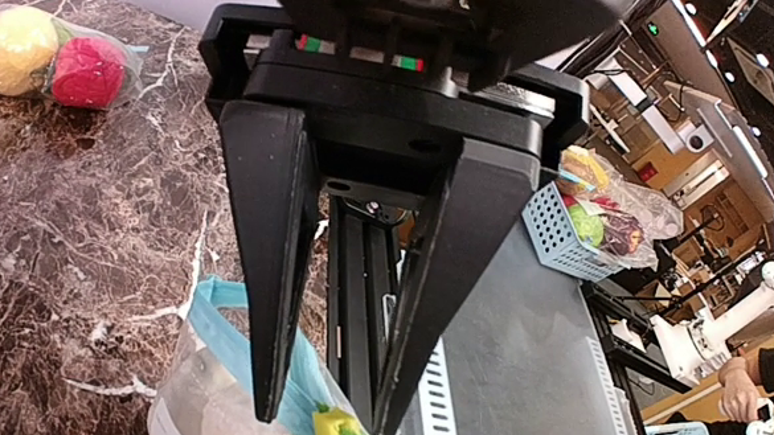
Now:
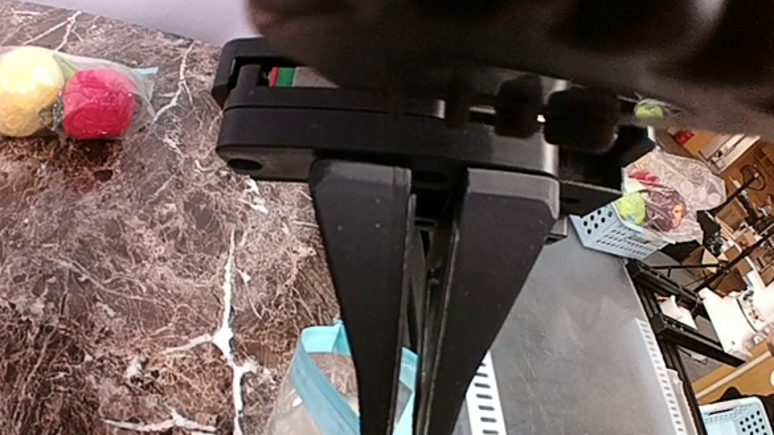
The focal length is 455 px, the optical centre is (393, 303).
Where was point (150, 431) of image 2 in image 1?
[110, 395]
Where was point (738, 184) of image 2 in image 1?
[697, 223]
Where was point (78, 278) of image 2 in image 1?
[52, 238]
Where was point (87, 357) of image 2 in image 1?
[54, 316]
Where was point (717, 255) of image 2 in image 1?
[671, 290]
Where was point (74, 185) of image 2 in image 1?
[56, 149]
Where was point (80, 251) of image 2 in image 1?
[55, 213]
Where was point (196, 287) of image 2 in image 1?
[166, 260]
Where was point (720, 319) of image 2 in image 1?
[669, 346]
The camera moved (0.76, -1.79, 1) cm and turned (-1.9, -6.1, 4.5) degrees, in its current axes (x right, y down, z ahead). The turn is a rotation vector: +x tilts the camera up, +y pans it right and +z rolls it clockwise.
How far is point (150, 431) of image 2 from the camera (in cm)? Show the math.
Match in image 1: (110, 395)
Lens distortion: too large to triangulate
Depth ≈ 23.7 cm
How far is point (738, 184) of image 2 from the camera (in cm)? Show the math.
Match in image 1: (697, 223)
Lens distortion: too large to triangulate
Depth ≈ 381.1 cm
